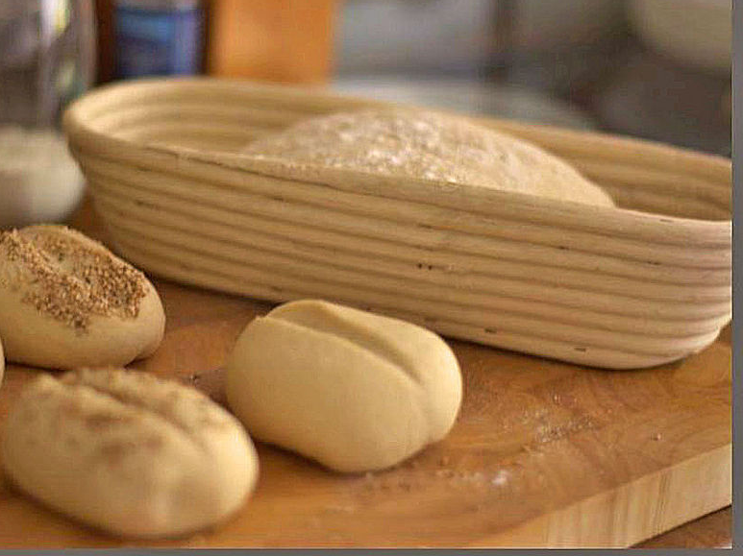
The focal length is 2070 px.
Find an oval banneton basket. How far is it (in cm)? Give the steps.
Location: (415, 228)
Endpoints: (79, 160), (728, 285)
Size in the image = sqrt((728 - 79)^2 + (285 - 160)^2) = 661 px
Real size: about 30.3 cm
Distance = focal length * real size / size in the image = 2070 * 30.3 / 661 = 94.9 cm
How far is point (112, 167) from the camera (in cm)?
99.7
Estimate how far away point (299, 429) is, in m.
0.836
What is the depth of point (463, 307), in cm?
94.8
